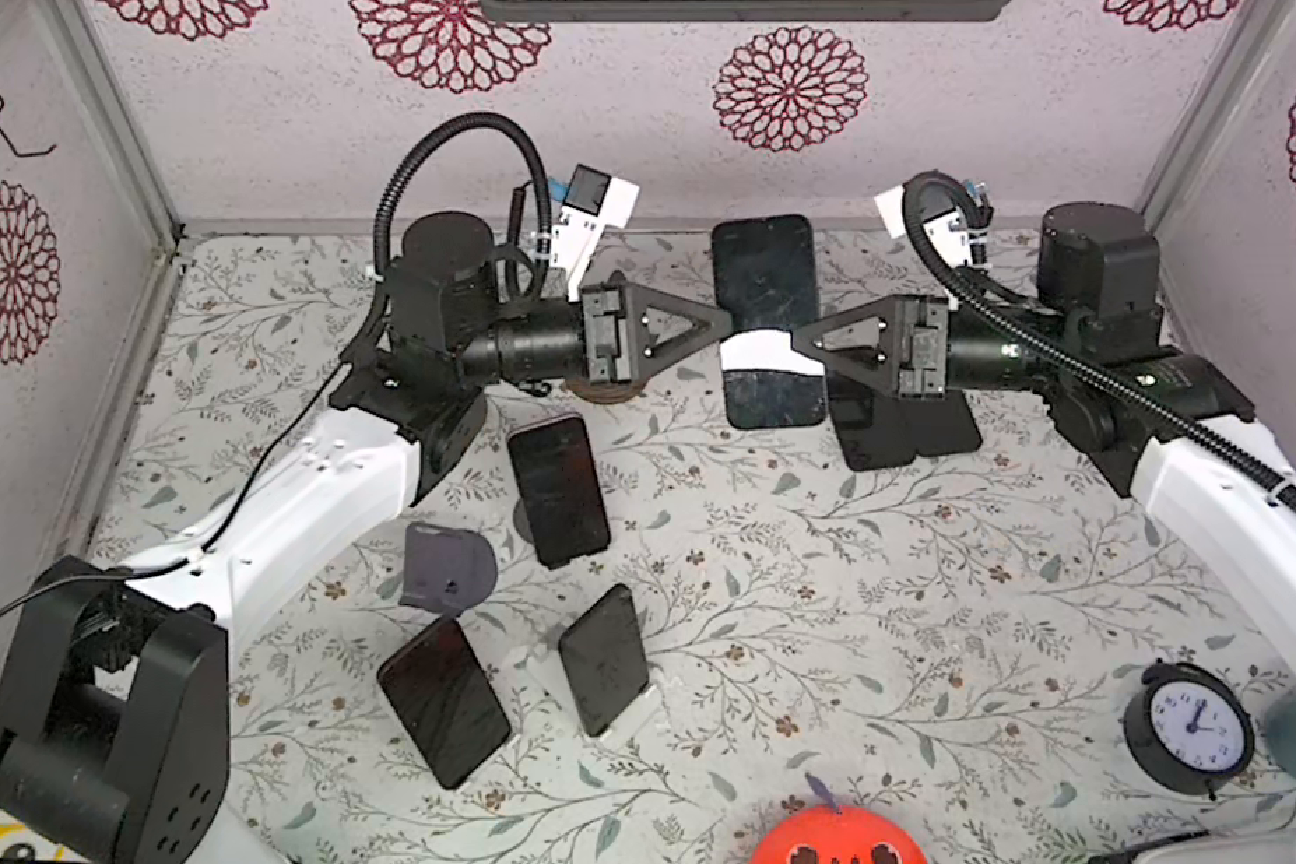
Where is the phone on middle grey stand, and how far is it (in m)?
(558, 484), 0.905 m
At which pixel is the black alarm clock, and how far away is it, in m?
(1184, 730), 0.838 m
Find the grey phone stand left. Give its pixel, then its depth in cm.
(448, 571), 90.6 cm
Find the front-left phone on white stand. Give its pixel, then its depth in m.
(457, 717), 0.981 m
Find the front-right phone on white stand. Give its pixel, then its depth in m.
(603, 657), 0.932 m
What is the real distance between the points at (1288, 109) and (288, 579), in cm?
104.9
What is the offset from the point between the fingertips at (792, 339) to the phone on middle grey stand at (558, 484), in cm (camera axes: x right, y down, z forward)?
-17.1, 12.9, 18.6
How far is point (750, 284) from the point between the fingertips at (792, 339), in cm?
4.8
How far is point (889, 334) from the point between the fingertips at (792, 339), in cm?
6.8
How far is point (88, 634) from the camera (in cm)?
49.0
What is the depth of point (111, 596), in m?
0.48
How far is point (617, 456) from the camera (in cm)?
104.4
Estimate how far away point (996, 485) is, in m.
1.02
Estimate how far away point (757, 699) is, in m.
0.88
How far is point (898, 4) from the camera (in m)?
0.96
